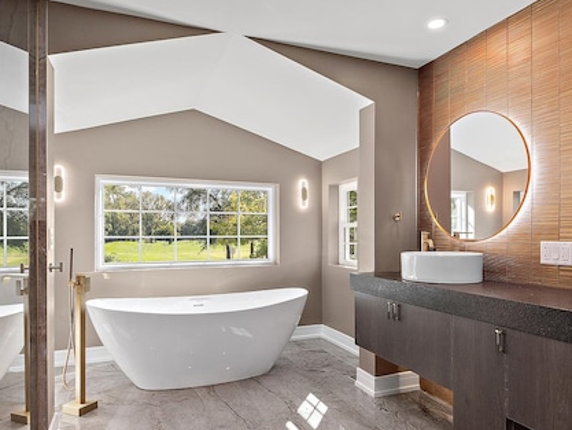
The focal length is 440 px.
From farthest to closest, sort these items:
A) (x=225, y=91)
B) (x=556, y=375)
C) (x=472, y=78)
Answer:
(x=225, y=91) > (x=472, y=78) > (x=556, y=375)

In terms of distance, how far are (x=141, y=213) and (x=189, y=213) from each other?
1.61 ft

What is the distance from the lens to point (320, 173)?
509cm

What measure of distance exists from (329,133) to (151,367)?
8.48 ft

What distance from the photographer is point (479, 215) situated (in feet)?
9.34

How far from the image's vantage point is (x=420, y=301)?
240cm

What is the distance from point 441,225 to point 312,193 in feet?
6.86

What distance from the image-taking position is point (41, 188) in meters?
2.47

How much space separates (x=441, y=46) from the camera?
9.98 ft

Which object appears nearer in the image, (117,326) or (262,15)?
(262,15)

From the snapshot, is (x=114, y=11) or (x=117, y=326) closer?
(x=114, y=11)

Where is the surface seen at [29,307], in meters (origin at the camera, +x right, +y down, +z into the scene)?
(-1.33, 0.48, 2.29)

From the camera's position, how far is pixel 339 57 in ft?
10.6

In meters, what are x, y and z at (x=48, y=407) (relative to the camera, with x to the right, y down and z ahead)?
(-1.34, 1.09, 2.46)

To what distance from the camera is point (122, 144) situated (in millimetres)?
4317

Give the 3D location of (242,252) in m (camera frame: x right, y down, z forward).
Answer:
(-0.49, 0.42, 4.90)

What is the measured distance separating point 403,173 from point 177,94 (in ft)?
6.94

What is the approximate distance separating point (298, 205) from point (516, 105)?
2.71m

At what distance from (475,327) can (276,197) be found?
311 cm

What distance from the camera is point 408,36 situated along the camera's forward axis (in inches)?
114

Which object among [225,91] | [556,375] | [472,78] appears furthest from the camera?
[225,91]

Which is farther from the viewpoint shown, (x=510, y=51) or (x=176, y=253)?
(x=176, y=253)

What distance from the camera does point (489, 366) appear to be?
77.6 inches
